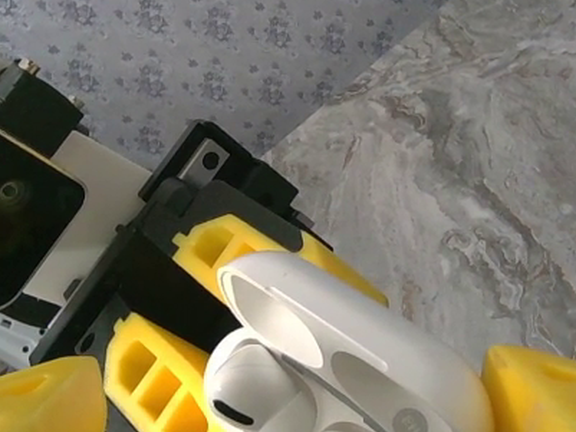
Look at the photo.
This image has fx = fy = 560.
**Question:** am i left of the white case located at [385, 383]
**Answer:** yes

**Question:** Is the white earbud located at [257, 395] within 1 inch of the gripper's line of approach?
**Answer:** yes

